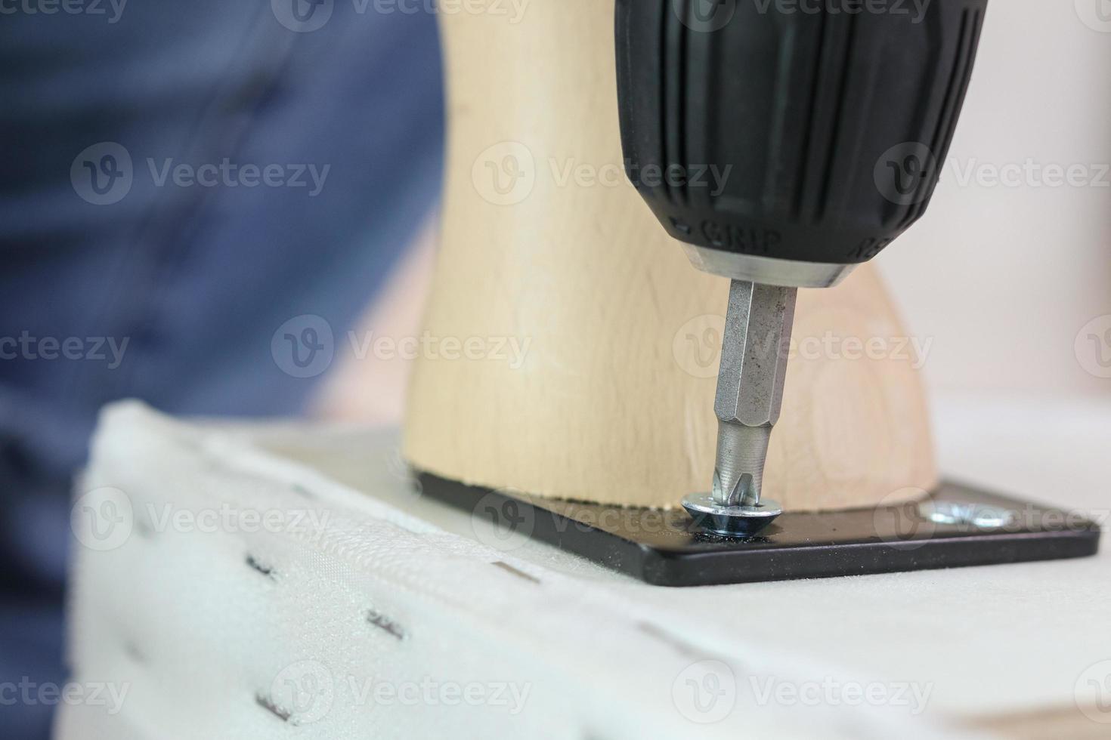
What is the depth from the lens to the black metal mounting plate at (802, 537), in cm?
33.6
